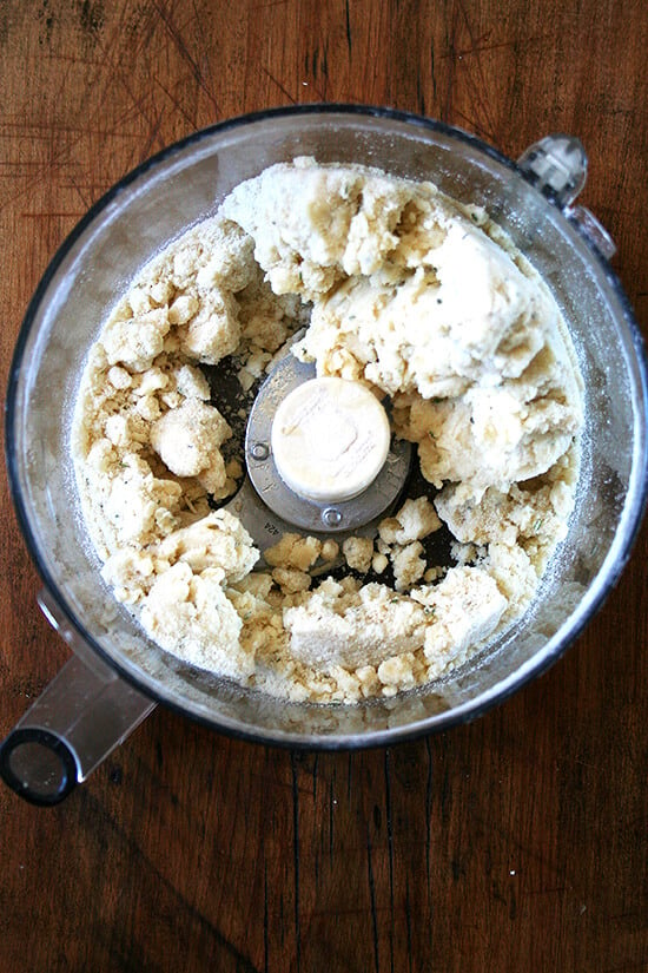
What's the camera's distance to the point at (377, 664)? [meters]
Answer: 0.426 metres.
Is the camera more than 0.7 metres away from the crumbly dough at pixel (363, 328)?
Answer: No.
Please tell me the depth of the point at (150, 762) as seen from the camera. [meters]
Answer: 0.442 metres.
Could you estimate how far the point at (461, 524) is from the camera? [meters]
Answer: 0.437 metres.
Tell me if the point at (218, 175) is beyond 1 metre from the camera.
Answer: No.
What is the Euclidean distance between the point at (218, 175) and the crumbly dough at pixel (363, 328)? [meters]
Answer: 0.067 metres.
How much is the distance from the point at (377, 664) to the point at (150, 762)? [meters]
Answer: 0.083 metres.
